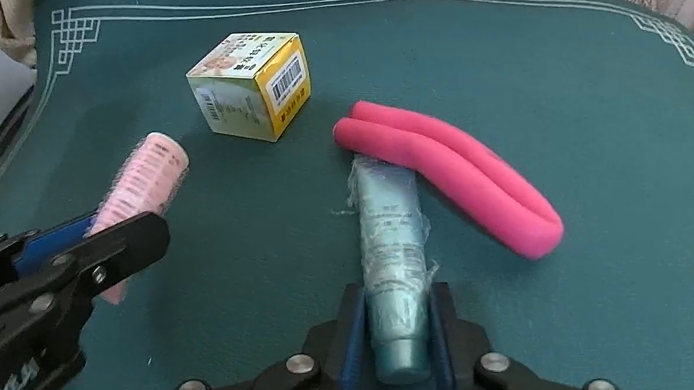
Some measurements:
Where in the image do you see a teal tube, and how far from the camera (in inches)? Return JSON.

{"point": [393, 256], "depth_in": 5.0}

